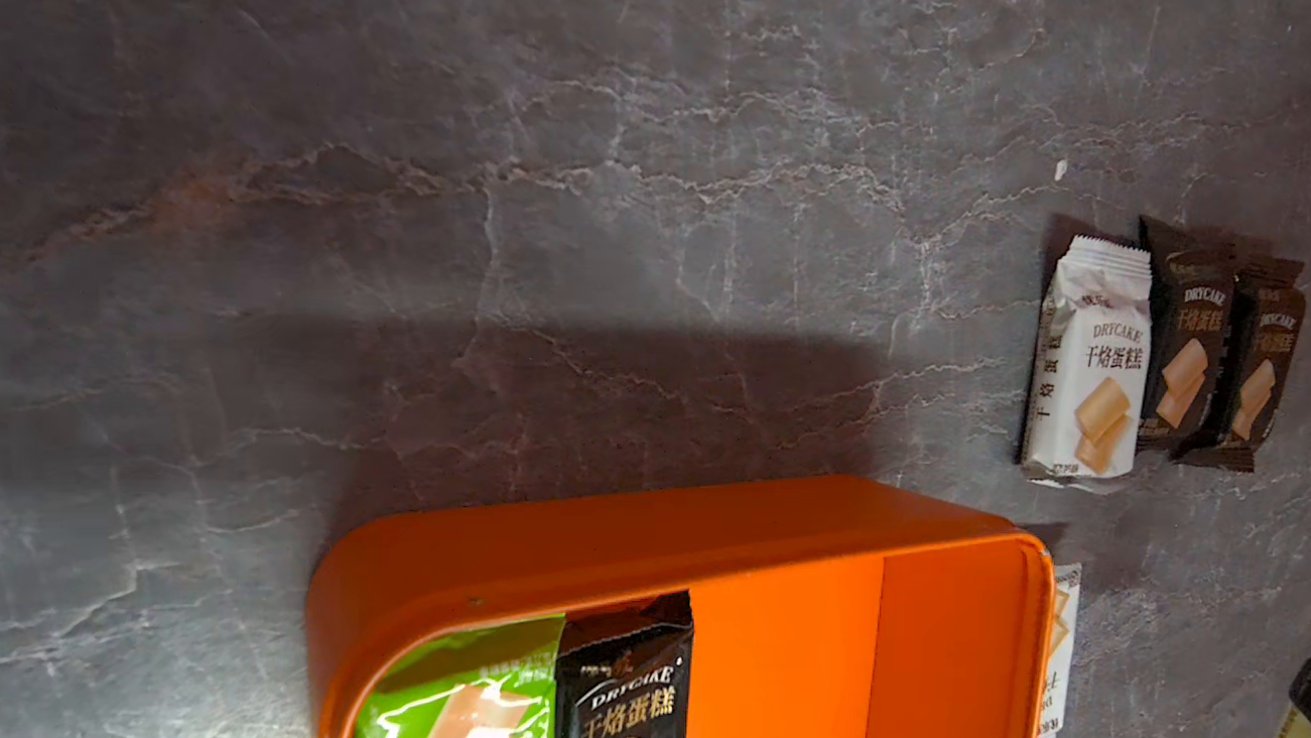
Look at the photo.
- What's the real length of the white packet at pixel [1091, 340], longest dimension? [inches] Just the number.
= 3.3
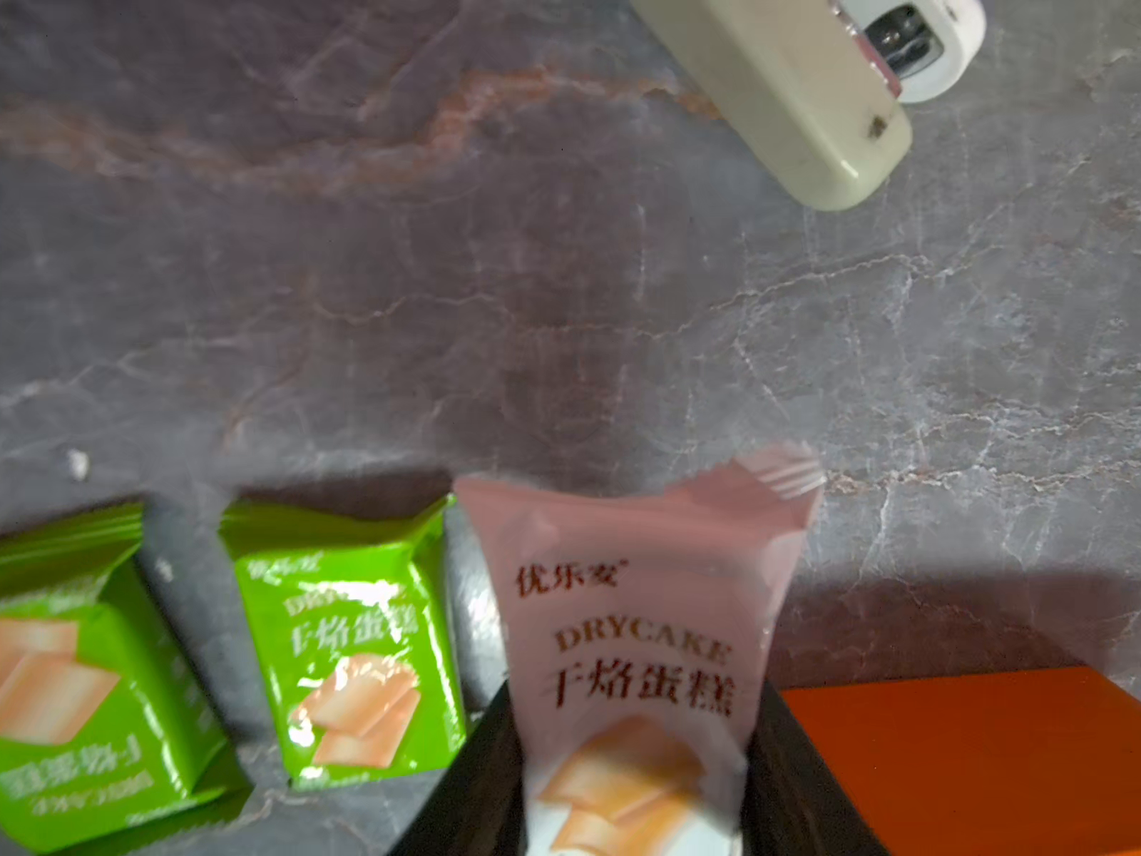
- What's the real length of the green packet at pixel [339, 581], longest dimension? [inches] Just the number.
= 2.7
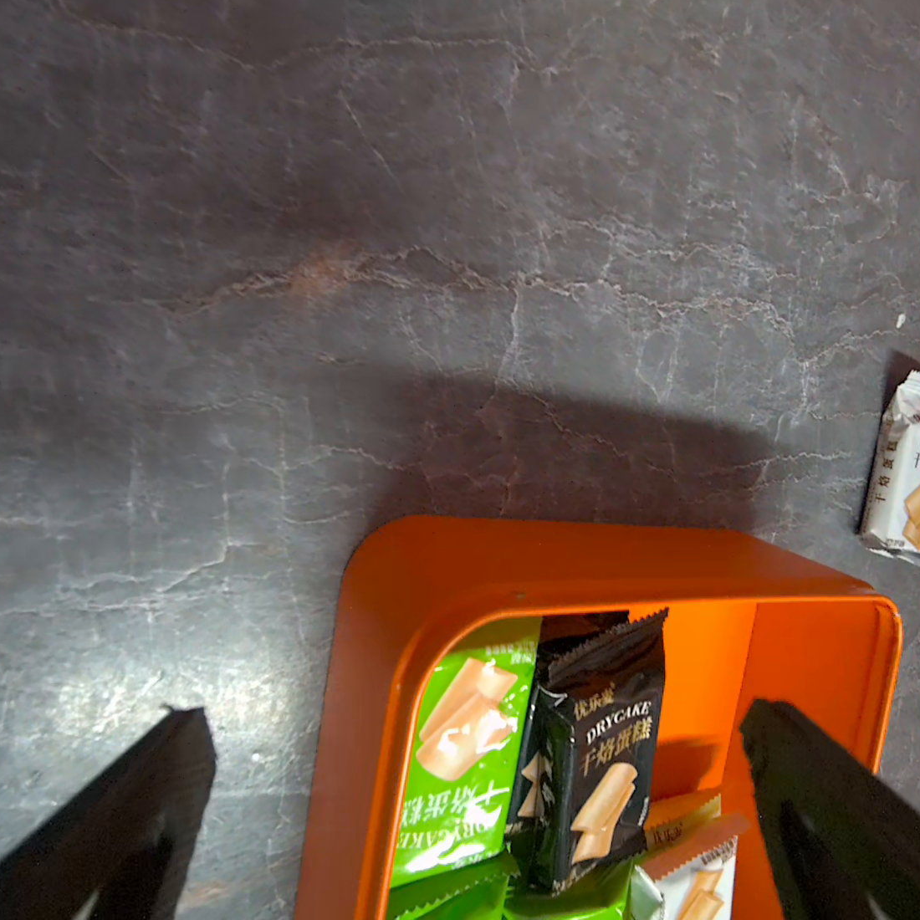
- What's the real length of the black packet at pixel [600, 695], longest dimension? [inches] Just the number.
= 3.0
